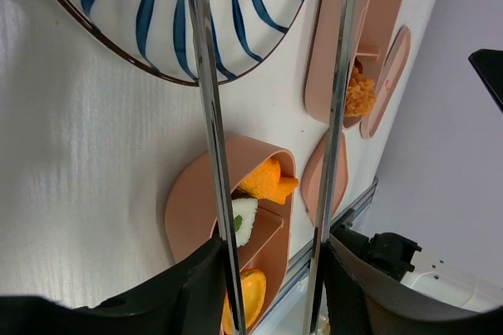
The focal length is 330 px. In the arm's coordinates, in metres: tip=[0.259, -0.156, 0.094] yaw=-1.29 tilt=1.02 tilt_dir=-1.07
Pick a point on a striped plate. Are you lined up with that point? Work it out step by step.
Striped plate: at (148, 32)
Going straight down, the gripper lands at: (147, 184)
Offset right in the image ≈ 0.014 m
Offset up in the image ≈ 0.078 m
Image right, in the arm's axes = (cos(yaw), sin(yaw)) = (cos(-1.29), sin(-1.29)) = (0.277, -0.961)
Image up, in the arm's axes = (-sin(yaw), cos(yaw)) = (0.961, 0.277)
Move = offset right × image right + offset up × image up = 0.014 × (0.277, -0.961) + 0.078 × (0.961, 0.277) = (0.079, 0.008) m
Goal = tip + move = (0.259, -0.156) + (0.079, 0.008) = (0.338, -0.148) m
Distance to move = √(0.079² + 0.008²) = 0.079 m
Lined up (within 0.02 m)? 0.079 ≥ 0.02, so no
